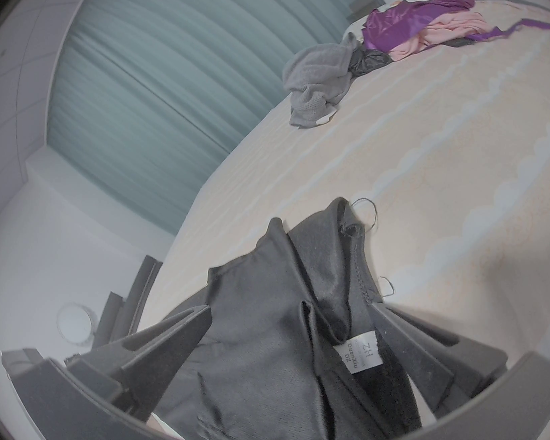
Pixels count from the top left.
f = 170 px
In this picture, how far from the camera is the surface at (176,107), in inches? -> ~49.7 inches
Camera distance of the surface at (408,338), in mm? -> ~48 millimeters
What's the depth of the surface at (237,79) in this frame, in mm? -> ~1136 millimeters
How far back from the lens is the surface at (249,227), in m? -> ~0.272 meters
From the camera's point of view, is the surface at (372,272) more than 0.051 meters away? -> Yes
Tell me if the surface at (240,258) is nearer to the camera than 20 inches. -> Yes
